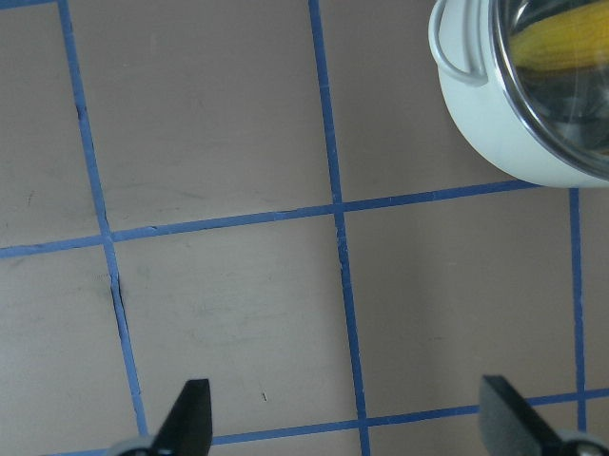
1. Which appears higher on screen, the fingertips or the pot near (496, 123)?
The pot near (496, 123) is higher in the picture.
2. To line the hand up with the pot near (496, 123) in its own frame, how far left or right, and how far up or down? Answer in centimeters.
Move the gripper 13.3 centimeters to the right and 12.0 centimeters up.
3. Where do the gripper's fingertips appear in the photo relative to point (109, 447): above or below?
The gripper's fingertips appear above point (109, 447) in the photo.
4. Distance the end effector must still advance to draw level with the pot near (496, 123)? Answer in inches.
About 7.5 inches, forward only.
